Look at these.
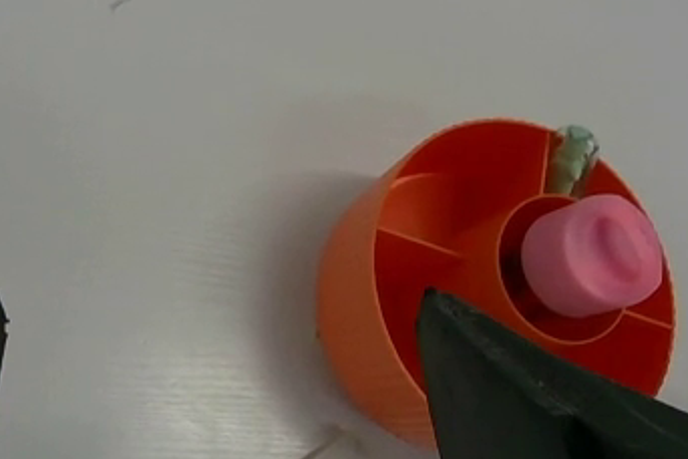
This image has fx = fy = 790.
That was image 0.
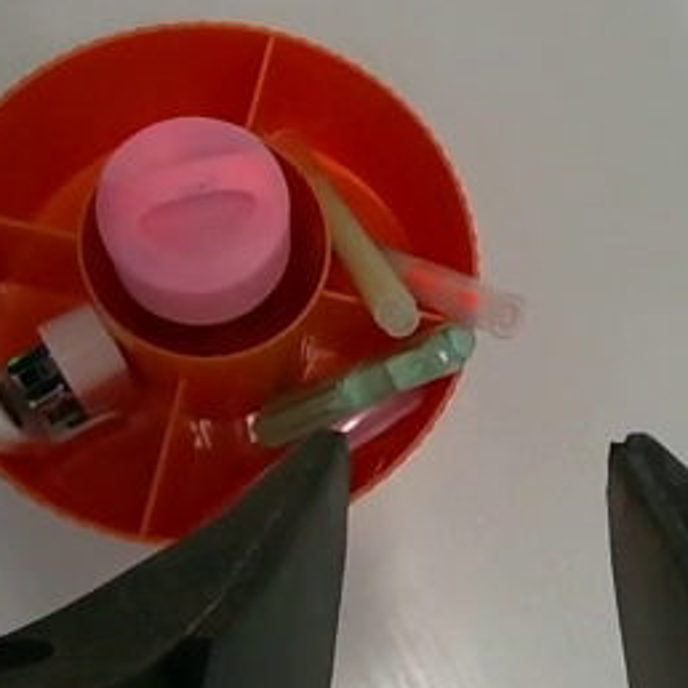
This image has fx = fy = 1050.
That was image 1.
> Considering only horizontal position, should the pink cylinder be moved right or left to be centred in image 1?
Right
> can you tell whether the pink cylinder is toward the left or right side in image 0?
Right
